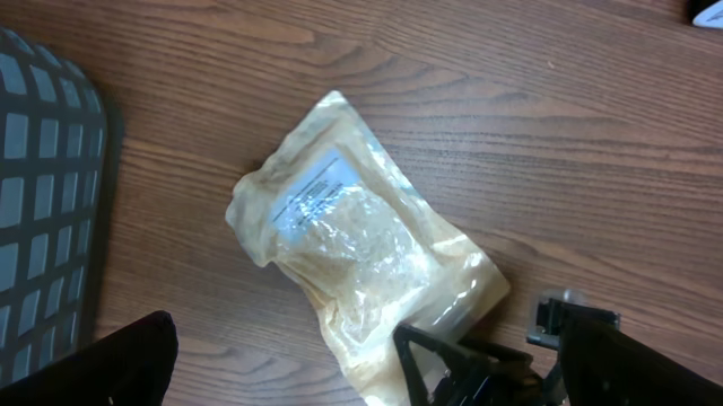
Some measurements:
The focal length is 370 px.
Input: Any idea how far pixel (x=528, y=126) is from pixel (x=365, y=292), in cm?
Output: 19.9 cm.
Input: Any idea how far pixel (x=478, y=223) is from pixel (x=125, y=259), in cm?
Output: 31.4 cm.
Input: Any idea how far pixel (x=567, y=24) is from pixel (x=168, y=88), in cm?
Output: 33.9 cm.
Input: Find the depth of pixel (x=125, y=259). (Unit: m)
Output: 0.323 m.
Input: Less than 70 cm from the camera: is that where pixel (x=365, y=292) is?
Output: Yep.
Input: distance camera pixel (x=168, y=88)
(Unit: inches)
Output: 12.0 in.
